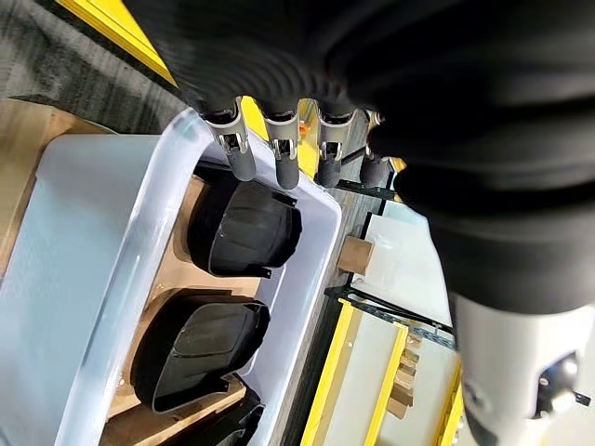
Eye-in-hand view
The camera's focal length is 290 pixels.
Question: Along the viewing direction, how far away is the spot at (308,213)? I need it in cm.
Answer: That's 55.5 centimetres.

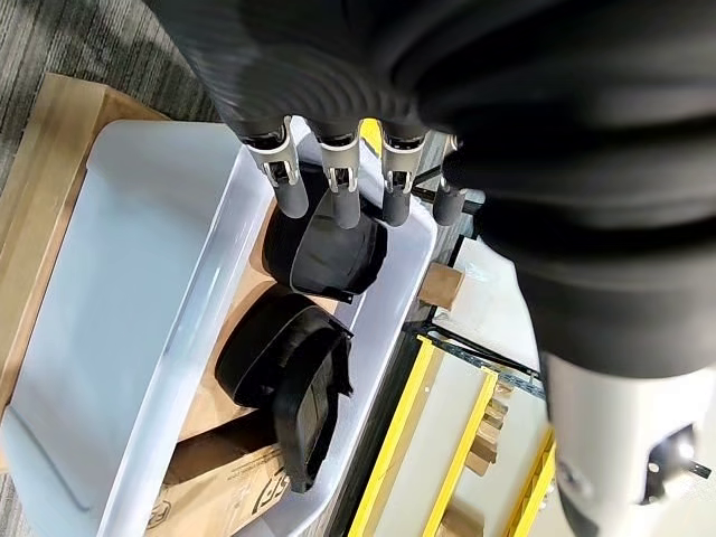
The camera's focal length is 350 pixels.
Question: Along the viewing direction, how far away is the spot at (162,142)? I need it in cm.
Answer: That's 32.2 centimetres.

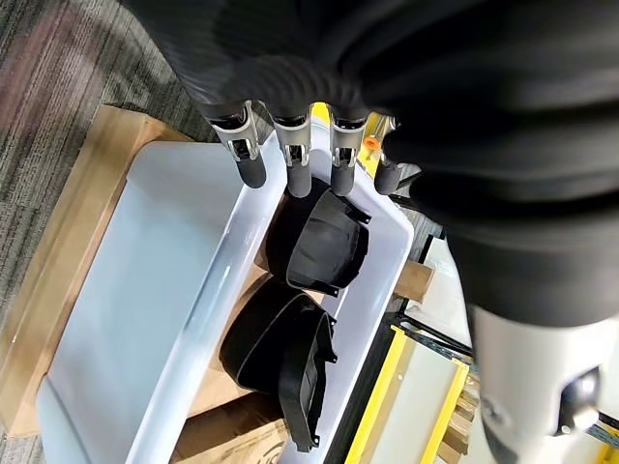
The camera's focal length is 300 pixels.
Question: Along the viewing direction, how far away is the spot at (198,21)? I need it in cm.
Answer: That's 6.1 centimetres.

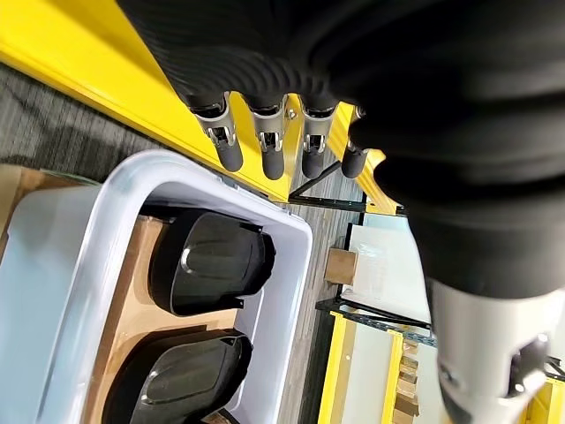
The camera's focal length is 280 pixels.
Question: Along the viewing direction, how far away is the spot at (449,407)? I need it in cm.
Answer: That's 8.2 centimetres.

